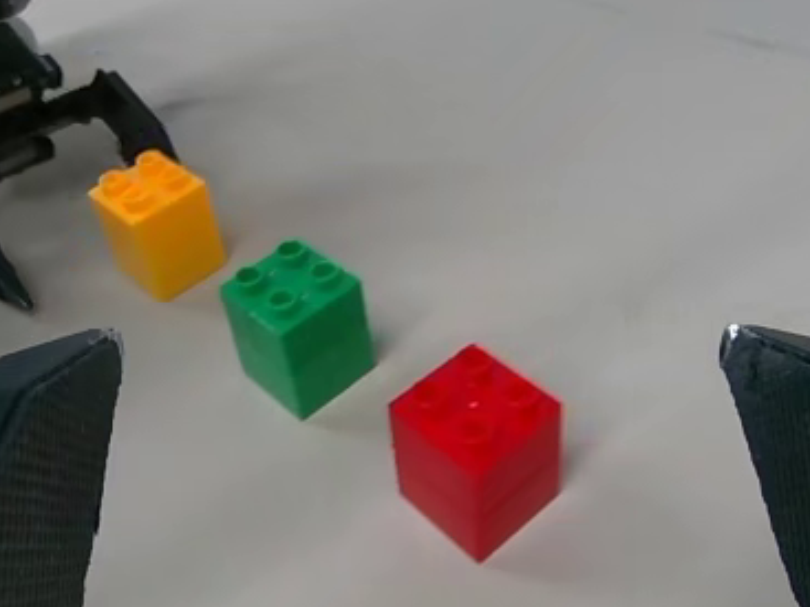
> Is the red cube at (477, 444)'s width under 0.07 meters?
Yes
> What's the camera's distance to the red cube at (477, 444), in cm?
Roughly 19.3 centimeters
